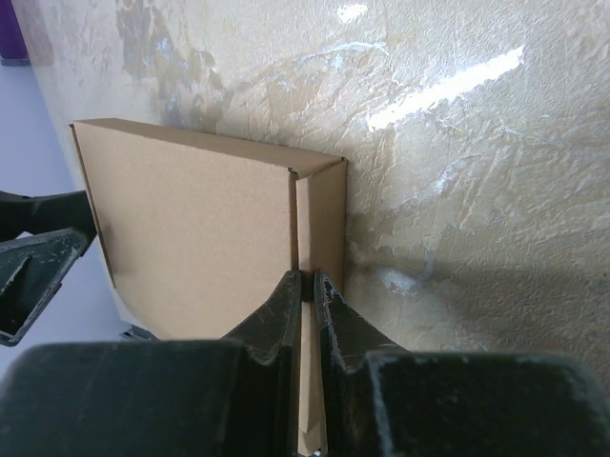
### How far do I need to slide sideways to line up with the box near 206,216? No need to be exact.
left: 5 centimeters

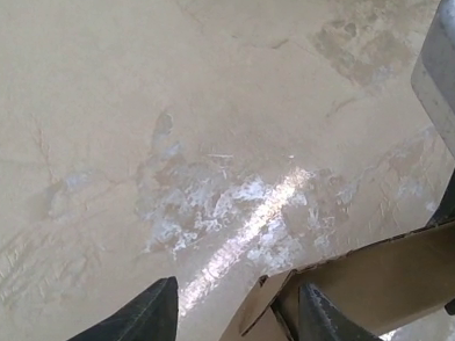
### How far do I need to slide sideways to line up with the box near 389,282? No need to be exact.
right: 6 centimeters

